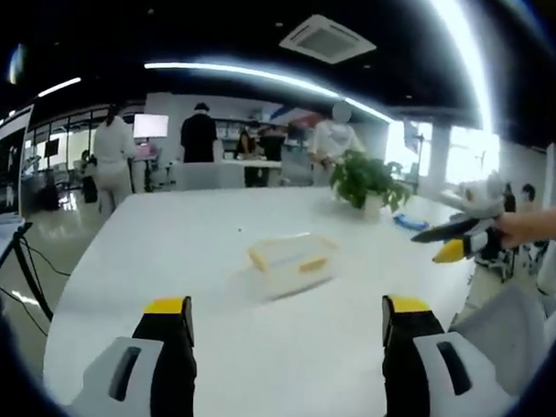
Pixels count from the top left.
What depth would a depth sensor at the camera report for the spot at (281, 214)?
a. 777 millimetres b. 3051 millimetres c. 392 millimetres d. 1540 millimetres
a
What's the depth of the spot at (221, 106) in this frame?
a. 2003 millimetres b. 1092 millimetres c. 3676 millimetres
c
hey which is further back, the spot at (383, 224) or the spot at (340, 111)
a. the spot at (383, 224) b. the spot at (340, 111)
b
The spot at (165, 322) is it farther from camera than the spot at (341, 213)?
a. No b. Yes
a
Please tell me the depth of the spot at (201, 78) as seen from the camera.
a. 3090 millimetres b. 5155 millimetres c. 8600 millimetres
a
